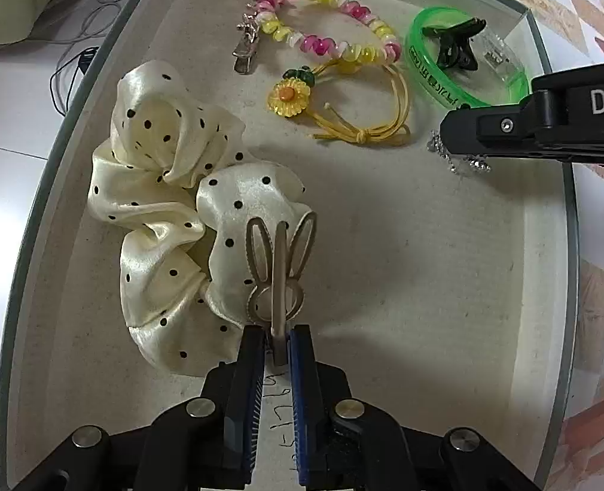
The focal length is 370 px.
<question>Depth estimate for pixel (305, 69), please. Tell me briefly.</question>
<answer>I'd estimate 148 mm.</answer>
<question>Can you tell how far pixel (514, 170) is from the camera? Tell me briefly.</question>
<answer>Pixel (514, 170) sits about 168 mm away.</answer>
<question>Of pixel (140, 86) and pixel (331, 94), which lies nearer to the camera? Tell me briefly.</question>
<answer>Pixel (140, 86) is closest.</answer>
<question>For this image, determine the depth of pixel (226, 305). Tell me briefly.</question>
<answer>It's roughly 110 mm from the lens.</answer>
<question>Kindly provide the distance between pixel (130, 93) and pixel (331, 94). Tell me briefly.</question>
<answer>roughly 96 mm</answer>
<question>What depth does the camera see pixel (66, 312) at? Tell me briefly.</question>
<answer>Around 121 mm.</answer>
